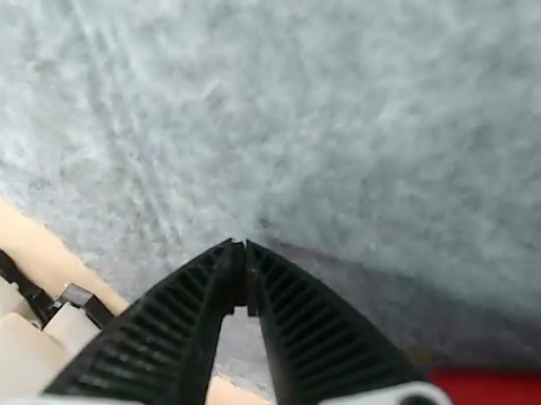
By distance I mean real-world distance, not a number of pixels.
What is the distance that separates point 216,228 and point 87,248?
7.3cm

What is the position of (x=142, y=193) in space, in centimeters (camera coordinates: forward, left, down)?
(14.5, 3.9, -0.3)

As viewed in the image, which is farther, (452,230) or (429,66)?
(452,230)

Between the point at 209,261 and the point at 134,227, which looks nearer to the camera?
the point at 209,261

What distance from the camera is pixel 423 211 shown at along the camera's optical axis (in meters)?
0.102

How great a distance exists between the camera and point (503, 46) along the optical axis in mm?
72

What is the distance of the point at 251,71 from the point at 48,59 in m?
0.056

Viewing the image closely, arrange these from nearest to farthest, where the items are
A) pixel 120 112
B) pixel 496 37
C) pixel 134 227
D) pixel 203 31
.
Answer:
pixel 496 37
pixel 203 31
pixel 120 112
pixel 134 227

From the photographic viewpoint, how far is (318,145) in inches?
4.01

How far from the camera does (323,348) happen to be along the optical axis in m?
0.094

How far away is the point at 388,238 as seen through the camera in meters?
0.113

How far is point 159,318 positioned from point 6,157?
0.322 feet

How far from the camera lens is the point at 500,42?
72 mm

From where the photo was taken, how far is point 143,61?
0.346ft

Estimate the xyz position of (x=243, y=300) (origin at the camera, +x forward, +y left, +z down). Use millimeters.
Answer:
(125, 7, 25)

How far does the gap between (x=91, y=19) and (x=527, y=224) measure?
9.9 cm

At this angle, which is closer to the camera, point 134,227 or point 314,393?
point 314,393

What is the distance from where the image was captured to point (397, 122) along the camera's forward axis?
0.089 m

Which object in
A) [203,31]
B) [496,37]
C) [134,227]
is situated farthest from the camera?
[134,227]

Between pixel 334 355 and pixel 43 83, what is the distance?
0.327 feet

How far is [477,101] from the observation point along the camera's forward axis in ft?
0.261

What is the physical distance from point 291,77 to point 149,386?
62 mm

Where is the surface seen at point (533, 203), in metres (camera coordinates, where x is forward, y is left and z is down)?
(0.089, -0.049, 0.000)
